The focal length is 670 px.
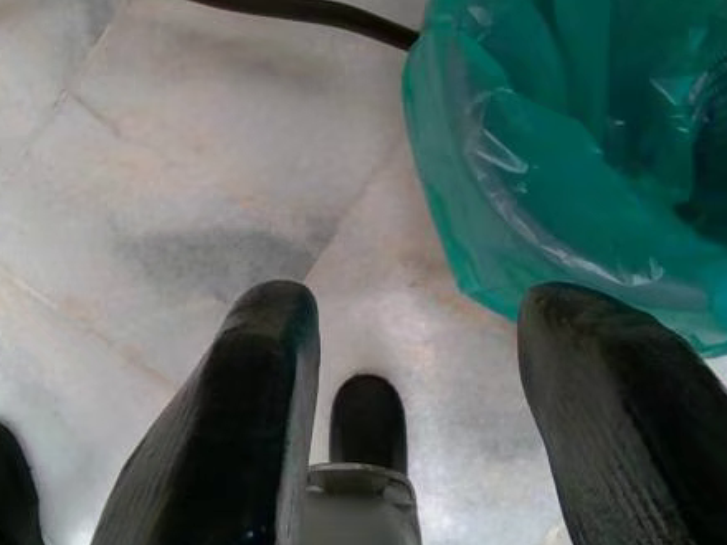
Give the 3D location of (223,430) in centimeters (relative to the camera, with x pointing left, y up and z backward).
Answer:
(1.3, -1.4, -6.1)

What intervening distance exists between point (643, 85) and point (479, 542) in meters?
0.425

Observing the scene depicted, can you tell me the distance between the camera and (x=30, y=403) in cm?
63.8

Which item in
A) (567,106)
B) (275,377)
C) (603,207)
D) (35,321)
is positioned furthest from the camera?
(35,321)

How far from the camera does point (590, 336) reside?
0.257 ft

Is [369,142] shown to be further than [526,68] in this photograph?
Yes

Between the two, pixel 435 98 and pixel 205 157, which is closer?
pixel 435 98

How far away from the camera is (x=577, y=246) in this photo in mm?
376

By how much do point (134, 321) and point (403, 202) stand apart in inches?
11.42

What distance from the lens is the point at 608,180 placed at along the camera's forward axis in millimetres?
397

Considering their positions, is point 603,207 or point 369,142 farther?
point 369,142

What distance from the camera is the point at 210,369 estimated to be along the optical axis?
6.9cm

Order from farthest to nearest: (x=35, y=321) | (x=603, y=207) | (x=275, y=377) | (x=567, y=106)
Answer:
(x=35, y=321), (x=567, y=106), (x=603, y=207), (x=275, y=377)

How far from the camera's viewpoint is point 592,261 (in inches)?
14.68

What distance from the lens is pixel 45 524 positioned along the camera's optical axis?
0.627 metres

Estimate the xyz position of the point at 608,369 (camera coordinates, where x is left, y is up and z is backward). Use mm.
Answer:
(-26, -10, -73)

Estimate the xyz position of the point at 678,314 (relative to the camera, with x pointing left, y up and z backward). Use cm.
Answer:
(-17.1, -2.3, -37.4)

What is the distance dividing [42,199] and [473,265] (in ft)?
1.522

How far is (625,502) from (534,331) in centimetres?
3.0

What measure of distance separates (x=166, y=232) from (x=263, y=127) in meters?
0.144

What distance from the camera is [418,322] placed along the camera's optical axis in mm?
646

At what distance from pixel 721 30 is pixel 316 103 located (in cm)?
35.3

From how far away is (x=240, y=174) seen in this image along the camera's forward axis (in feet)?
2.170
